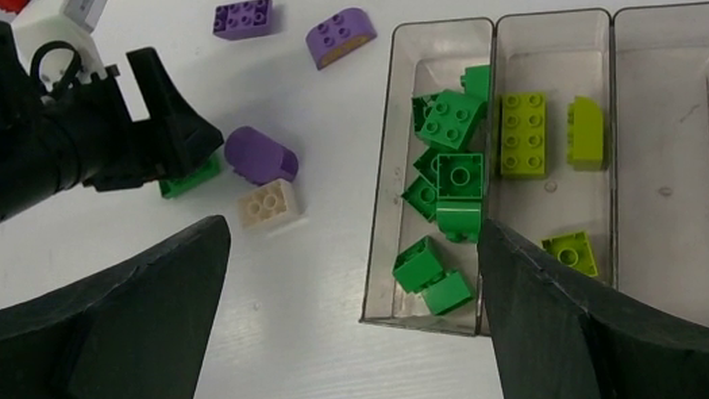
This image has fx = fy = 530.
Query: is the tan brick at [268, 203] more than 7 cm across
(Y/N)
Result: N.
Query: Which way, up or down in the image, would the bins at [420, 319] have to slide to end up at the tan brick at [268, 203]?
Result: Up.
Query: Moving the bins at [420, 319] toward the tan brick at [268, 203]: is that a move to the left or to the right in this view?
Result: Left.
